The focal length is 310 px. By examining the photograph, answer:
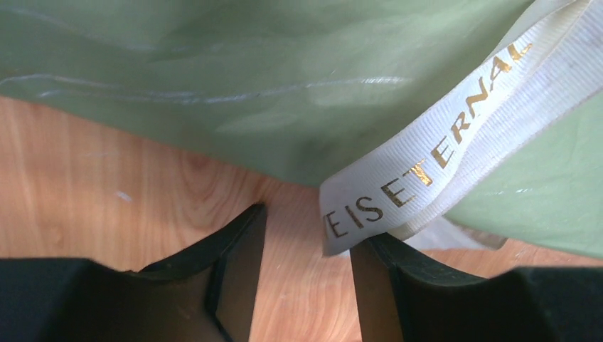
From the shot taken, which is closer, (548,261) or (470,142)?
(470,142)

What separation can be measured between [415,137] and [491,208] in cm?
5.7

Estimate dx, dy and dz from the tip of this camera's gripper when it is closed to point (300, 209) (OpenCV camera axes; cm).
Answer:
(-0.3, -0.1, 0.2)

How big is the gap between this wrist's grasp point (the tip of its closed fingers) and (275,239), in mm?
25

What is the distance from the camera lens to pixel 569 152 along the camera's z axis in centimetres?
10.1

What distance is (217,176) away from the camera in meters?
0.141

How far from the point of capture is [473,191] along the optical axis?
11.1 centimetres

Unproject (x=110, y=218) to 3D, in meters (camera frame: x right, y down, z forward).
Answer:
(-0.098, 0.022, 0.152)

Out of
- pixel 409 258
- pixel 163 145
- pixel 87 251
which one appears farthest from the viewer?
pixel 87 251

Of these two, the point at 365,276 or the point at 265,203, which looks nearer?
the point at 365,276

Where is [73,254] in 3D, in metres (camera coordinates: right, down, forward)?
(-0.126, 0.043, 0.164)

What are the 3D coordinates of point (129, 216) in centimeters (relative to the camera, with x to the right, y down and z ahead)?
(-8.8, 2.1, 15.2)

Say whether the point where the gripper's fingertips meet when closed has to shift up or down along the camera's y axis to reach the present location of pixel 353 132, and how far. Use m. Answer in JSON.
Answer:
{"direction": "up", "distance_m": 0.031}

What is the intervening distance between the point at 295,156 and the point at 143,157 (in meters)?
0.077

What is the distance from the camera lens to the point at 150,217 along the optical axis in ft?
0.500

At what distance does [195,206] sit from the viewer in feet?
0.491

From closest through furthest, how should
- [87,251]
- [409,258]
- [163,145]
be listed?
[409,258] < [163,145] < [87,251]

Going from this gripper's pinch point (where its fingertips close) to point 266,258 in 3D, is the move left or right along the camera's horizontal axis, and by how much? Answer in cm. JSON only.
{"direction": "left", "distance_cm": 2.2}

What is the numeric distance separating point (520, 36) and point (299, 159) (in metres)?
0.070

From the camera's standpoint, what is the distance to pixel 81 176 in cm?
14.0

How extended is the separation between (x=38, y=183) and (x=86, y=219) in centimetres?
2.6

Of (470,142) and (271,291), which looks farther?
(271,291)

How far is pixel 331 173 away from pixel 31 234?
6.39 inches

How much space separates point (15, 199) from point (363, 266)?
166 millimetres

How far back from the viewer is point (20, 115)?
0.125 m

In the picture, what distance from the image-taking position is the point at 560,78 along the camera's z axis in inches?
3.21

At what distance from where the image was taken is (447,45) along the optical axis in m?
0.081
